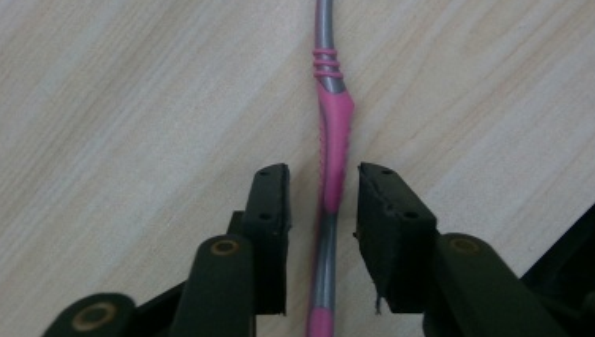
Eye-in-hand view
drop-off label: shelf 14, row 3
**What's the distance from my viewpoint to pixel (212, 174), in inches?**
4.9

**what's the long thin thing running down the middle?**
a toothbrush

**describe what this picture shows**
A black two-finger gripper is positioned around the handle of a pink and grey toothbrush lying on a pale wood-grain surface.

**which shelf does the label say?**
The label says shelf 14.

**Checking: how far is pixel (64, 155) from my camera right now, in inches?**
5.0

**What's the distance to the pink toothbrush at (334, 147) from the camera position, in inches?**
4.5

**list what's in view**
A toothbrush, a black gripper and a light wood-grain surface.

**What is the distance between the camera and pixel (38, 214), in inches?**
5.1

